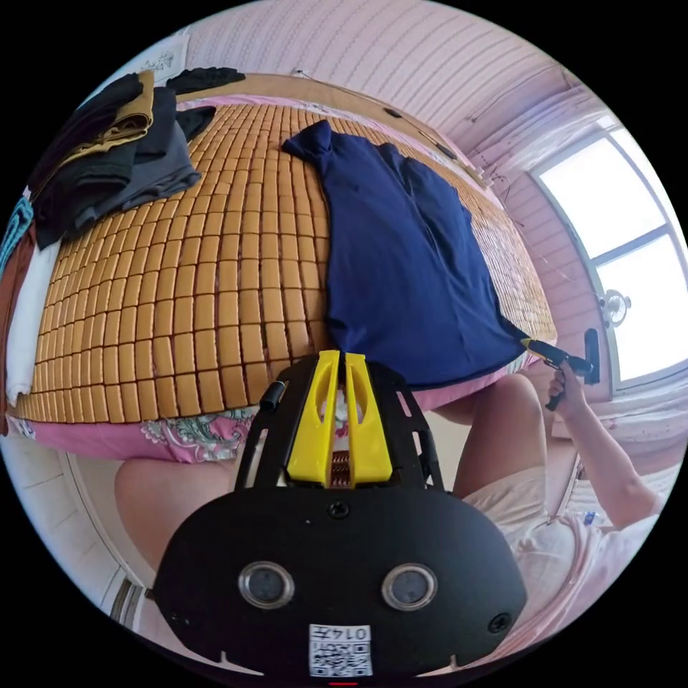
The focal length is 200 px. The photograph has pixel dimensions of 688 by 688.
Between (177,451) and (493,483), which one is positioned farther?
(493,483)

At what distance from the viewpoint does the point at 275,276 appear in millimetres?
245

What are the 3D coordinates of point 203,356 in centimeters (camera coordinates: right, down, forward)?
(-16.1, 0.6, 19.3)

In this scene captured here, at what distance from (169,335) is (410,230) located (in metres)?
0.47

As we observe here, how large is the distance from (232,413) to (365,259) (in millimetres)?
297

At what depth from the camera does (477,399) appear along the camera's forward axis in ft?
1.70

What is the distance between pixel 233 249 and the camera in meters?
0.23

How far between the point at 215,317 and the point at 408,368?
278 mm

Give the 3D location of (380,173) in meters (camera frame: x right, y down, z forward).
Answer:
(0.084, -0.454, 0.393)

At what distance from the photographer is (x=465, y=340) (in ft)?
1.23

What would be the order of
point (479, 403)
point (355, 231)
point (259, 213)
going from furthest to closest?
point (479, 403)
point (355, 231)
point (259, 213)

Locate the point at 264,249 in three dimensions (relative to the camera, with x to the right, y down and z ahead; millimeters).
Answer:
(-114, -139, 245)

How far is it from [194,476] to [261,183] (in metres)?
0.47

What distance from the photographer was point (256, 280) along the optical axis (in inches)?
9.21

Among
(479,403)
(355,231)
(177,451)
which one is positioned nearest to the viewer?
(177,451)

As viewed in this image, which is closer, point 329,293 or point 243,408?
point 243,408

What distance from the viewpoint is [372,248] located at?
326 millimetres

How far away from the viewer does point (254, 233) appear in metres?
0.24

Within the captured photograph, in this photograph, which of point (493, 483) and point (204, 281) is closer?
point (204, 281)

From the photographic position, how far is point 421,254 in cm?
37.8

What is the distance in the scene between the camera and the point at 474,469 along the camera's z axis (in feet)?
1.17

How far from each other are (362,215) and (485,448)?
1.857 feet
